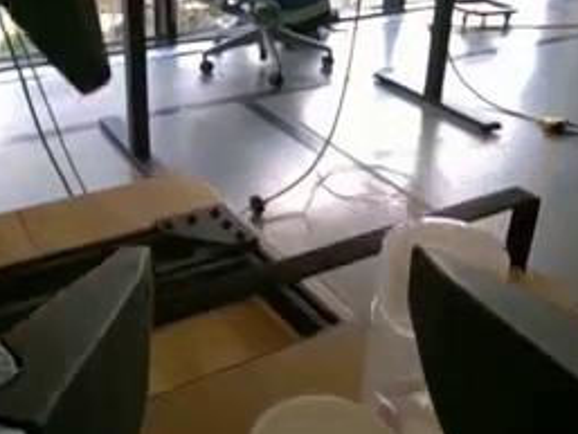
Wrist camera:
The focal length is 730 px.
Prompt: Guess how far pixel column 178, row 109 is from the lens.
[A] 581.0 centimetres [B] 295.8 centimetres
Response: [B]

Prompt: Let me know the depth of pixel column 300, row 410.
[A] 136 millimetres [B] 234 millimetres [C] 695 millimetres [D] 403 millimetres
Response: [A]

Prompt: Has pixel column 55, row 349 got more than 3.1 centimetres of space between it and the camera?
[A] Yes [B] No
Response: [A]

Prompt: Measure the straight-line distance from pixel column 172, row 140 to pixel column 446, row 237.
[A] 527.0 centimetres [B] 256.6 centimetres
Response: [B]

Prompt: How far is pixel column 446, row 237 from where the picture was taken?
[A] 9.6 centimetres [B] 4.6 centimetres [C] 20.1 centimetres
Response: [C]

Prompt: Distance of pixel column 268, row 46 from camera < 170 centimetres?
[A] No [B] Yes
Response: [A]

